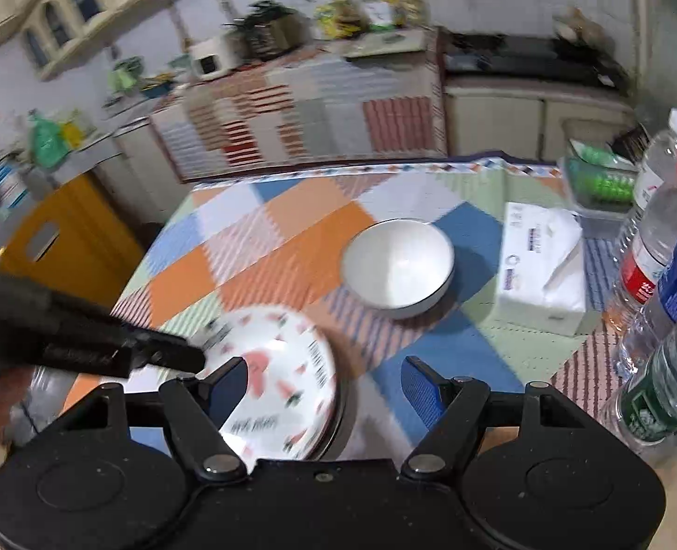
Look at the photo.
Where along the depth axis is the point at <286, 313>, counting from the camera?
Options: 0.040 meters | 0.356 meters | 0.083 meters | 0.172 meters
0.356 meters
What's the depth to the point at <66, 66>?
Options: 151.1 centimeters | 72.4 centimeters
151.1 centimeters
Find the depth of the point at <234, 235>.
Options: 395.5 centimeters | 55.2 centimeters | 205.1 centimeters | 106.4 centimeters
55.2 centimeters
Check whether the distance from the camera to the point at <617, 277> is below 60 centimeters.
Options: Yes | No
Yes
